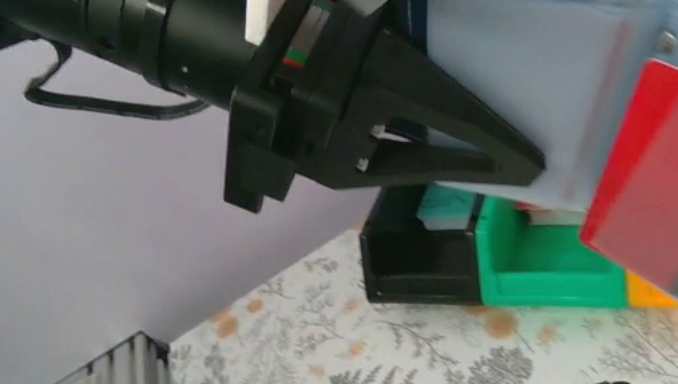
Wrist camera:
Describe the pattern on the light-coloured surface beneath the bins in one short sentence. It has grey leafy plant prints with scattered orange-brown spots on a whitish background.
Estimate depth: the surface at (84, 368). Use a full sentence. The image puts the surface at (84, 368) at a depth of 739 mm.
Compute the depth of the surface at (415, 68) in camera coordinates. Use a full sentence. Relative to the camera, the surface at (415, 68) sits at a depth of 175 mm.
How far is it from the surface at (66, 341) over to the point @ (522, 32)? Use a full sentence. Going straight from the surface at (66, 341) to the point @ (522, 32) covers 712 mm.
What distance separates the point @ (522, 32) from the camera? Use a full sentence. The distance between the lens and the point @ (522, 32) is 162 mm.
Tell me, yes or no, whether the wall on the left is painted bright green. No, it's a pale greyish lilac.
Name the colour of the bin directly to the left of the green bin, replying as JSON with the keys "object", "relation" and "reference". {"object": "black bin", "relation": "next to", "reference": "green bin"}
